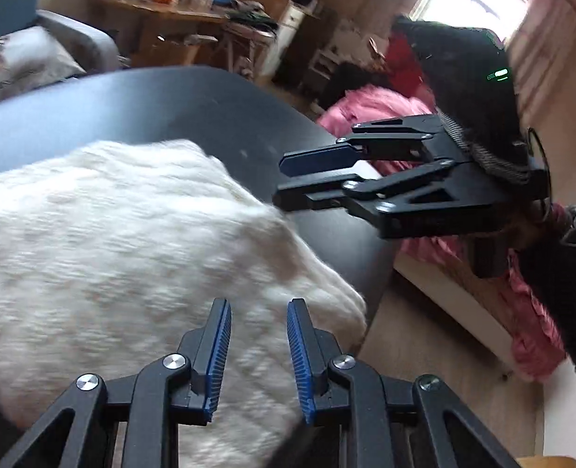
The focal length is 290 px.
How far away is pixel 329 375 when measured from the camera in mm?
76

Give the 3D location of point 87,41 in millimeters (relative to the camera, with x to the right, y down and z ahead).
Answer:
(-513, -514, 492)

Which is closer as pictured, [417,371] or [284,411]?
[284,411]

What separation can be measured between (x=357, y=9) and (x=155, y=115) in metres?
2.670

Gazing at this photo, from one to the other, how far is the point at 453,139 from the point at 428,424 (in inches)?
6.13

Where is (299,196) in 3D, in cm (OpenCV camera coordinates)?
(0.6, -2.1, 15.9)

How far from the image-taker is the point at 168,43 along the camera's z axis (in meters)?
0.971

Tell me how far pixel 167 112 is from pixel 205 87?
0.482ft

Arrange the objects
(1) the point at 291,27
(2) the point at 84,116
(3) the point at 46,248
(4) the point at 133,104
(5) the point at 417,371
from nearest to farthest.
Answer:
1. (3) the point at 46,248
2. (2) the point at 84,116
3. (4) the point at 133,104
4. (5) the point at 417,371
5. (1) the point at 291,27

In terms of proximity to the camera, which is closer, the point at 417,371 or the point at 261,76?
the point at 417,371

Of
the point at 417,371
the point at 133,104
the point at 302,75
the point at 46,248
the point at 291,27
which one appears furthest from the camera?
the point at 302,75

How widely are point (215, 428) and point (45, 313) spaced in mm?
103

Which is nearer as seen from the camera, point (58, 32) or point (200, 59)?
point (58, 32)

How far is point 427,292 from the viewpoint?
105.1cm

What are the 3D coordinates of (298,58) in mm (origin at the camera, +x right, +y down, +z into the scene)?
(129, -1622, 2320)

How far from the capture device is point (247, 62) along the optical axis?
5.207ft

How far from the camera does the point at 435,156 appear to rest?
142 millimetres

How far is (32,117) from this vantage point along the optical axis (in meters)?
0.242

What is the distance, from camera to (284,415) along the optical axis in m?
0.146

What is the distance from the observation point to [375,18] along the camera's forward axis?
6.581 feet

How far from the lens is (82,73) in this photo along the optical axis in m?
0.615

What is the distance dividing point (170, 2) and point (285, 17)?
101.5 cm

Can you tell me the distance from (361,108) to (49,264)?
1.053 meters
